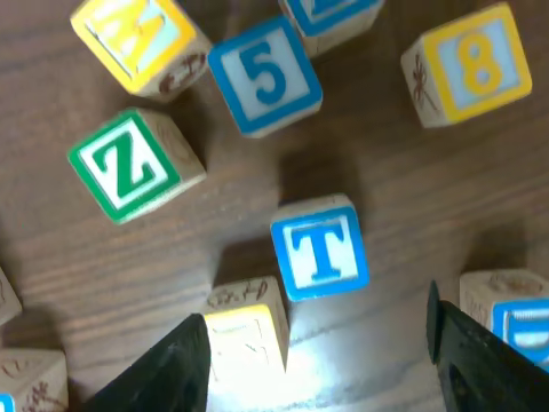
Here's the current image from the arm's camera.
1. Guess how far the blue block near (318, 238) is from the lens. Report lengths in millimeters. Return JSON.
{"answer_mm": 128}
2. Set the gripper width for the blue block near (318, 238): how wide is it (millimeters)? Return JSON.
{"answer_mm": 30}
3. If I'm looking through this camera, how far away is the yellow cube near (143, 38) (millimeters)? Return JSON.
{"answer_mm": 117}
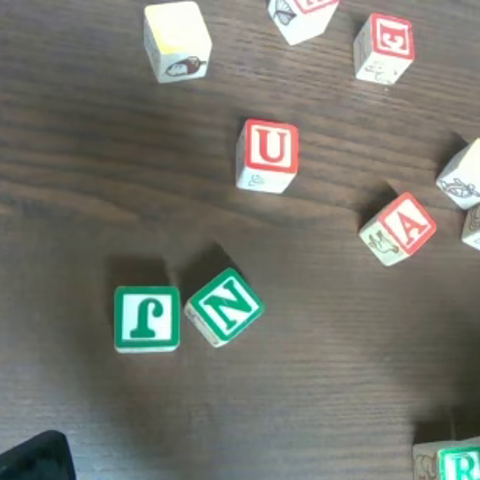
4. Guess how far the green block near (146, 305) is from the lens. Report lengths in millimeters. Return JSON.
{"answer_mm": 249}
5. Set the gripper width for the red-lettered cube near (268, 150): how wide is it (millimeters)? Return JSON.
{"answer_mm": 34}
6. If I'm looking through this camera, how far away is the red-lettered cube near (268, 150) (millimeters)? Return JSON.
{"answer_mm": 286}
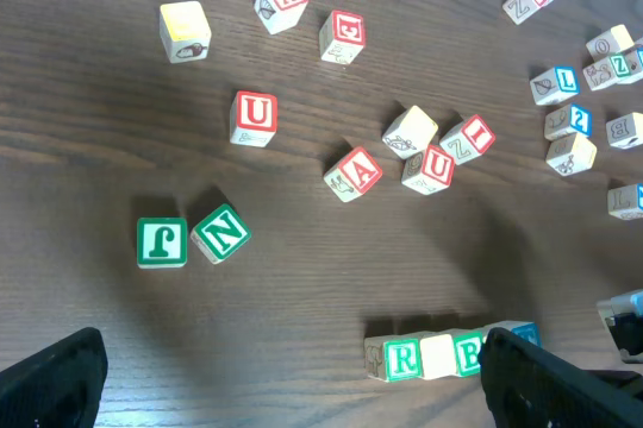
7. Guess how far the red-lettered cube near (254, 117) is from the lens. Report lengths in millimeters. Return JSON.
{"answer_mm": 286}
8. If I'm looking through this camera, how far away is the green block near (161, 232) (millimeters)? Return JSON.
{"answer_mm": 249}
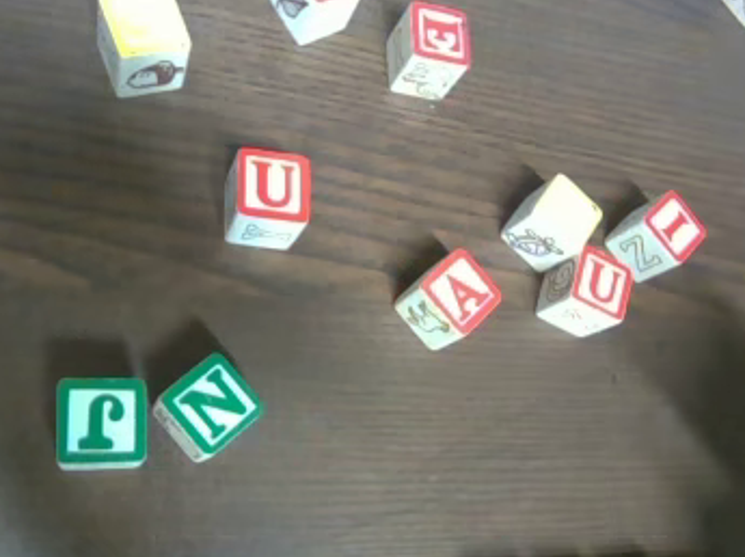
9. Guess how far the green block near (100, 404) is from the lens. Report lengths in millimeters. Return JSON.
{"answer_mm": 249}
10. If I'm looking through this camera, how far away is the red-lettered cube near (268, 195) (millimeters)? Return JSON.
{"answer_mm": 286}
